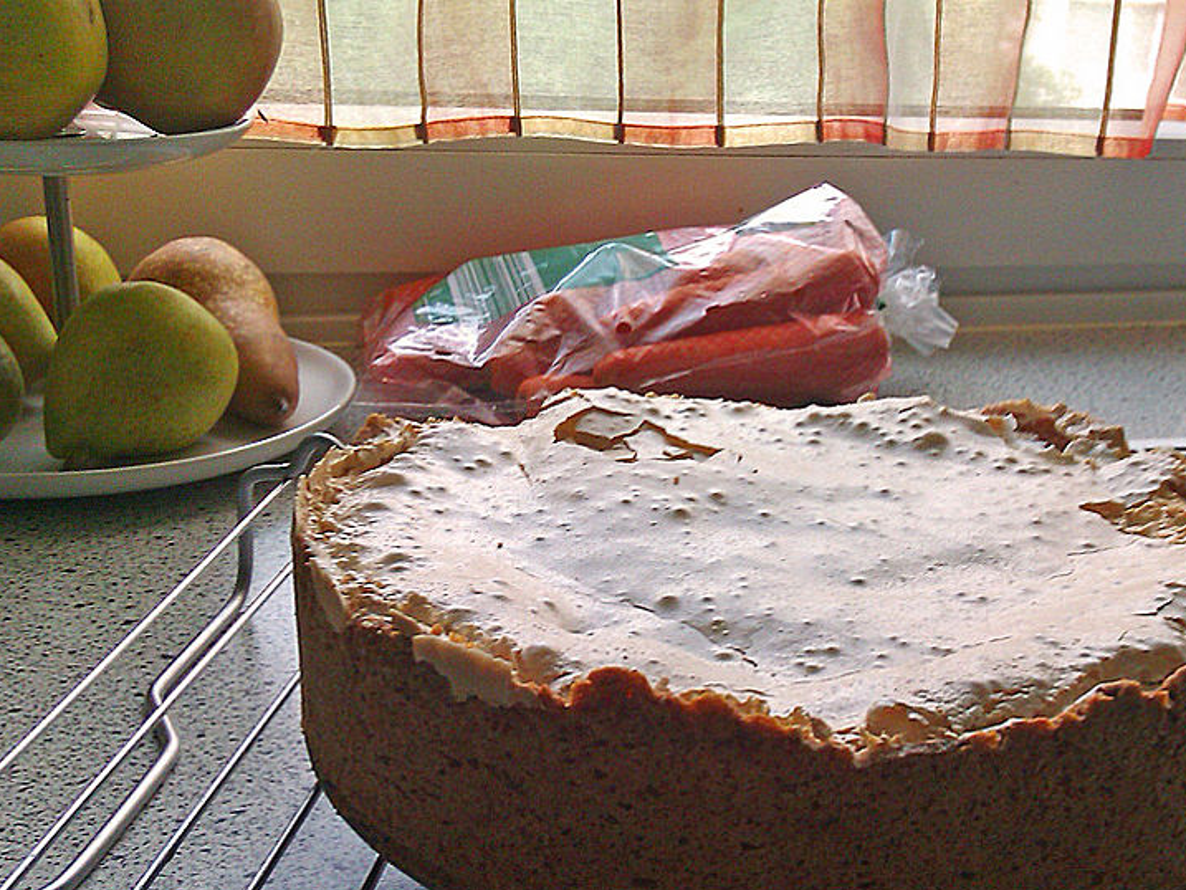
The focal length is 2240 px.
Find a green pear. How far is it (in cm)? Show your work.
Pixel: (136, 376)
Edges: (45, 439), (217, 320)
Size in pixels = sqrt((217 - 45)^2 + (439 - 320)^2) = 209 px
Real size: about 8.4 cm
Depth = focal length * real size / size in pixels = 2240 * 8.4 / 209 = 90.0 cm
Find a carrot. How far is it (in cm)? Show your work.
Pixel: (760, 363)
Edges: (591, 373), (885, 353)
Size in pixels = sqrt((885 - 591)^2 + (373 - 353)^2) = 295 px
Real size: about 13.4 cm
Depth = focal length * real size / size in pixels = 2240 * 13.4 / 295 = 101.7 cm
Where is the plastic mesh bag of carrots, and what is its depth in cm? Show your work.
Pixel: (659, 318)
Edges: (366, 353), (937, 283)
Size in pixels = sqrt((937 - 366)^2 + (353 - 283)^2) = 575 px
Real size: about 26.3 cm
Depth = focal length * real size / size in pixels = 2240 * 26.3 / 575 = 102.5 cm
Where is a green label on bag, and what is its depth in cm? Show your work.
Pixel: (536, 278)
Edges: (414, 308), (662, 248)
Size in pixels = sqrt((662 - 414)^2 + (308 - 248)^2) = 255 px
Real size: about 12.0 cm
Depth = focal length * real size / size in pixels = 2240 * 12.0 / 255 = 105.4 cm
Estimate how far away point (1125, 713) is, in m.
0.62
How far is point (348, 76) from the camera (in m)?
1.04
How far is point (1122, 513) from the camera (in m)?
0.72
